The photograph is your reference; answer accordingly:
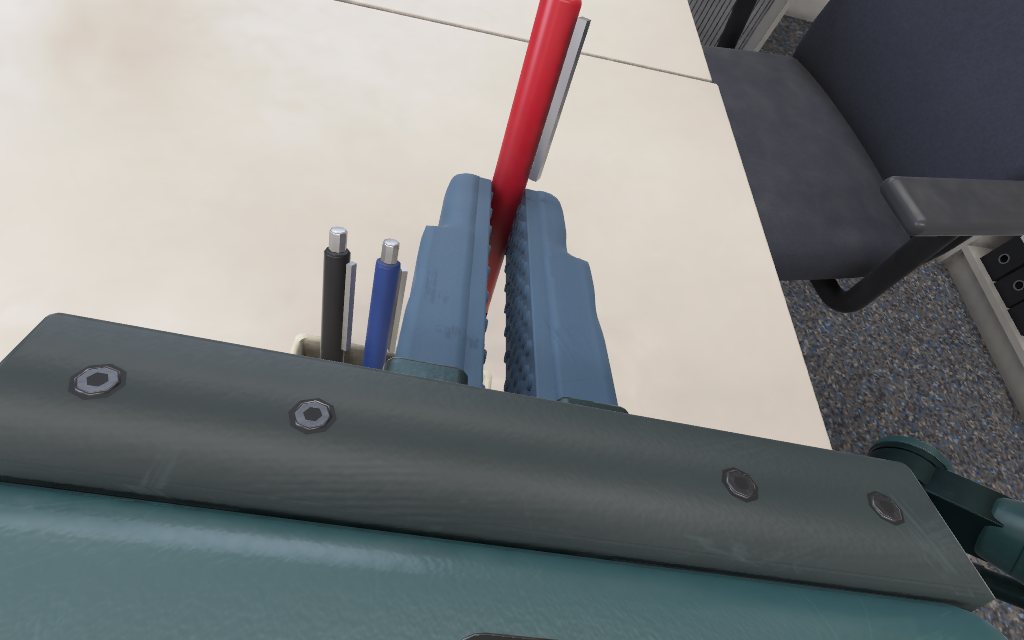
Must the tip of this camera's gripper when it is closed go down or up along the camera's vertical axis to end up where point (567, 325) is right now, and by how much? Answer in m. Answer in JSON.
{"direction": "down", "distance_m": 0.029}

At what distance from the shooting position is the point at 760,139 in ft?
2.819

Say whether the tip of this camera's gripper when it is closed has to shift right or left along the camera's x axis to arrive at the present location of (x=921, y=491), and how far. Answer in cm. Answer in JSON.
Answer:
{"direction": "right", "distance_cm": 5.9}

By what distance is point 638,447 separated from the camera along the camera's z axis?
68 mm

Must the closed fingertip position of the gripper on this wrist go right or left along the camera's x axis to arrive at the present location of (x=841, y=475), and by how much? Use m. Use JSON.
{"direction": "right", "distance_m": 0.047}

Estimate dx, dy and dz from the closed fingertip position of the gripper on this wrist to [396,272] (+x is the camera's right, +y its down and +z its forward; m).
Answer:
(-0.037, 0.011, 0.046)

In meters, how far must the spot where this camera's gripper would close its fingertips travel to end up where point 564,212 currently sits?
0.263

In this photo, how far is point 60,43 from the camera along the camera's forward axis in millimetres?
368

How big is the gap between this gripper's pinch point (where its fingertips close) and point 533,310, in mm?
52

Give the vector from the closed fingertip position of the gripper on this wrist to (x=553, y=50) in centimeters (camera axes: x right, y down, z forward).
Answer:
(1.2, -2.9, -3.1)

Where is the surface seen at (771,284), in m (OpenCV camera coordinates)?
(0.196, -0.027, 0.420)

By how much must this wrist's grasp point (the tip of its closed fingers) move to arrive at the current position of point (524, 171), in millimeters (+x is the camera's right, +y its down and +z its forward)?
(7, -8, -13)

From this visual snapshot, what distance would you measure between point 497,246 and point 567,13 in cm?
5.8

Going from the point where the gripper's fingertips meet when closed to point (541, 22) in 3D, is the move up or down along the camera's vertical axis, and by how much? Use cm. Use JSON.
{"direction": "up", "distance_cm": 3.4}

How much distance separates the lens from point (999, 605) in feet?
3.785

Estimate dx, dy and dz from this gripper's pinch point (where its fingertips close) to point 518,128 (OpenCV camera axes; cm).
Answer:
(0.5, -1.7, -2.0)

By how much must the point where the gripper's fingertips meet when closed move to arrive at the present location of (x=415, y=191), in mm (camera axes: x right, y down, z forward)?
(-62, -60, 230)

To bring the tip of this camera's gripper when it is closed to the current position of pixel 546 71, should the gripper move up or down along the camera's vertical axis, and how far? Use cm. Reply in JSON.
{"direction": "up", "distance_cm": 2.6}
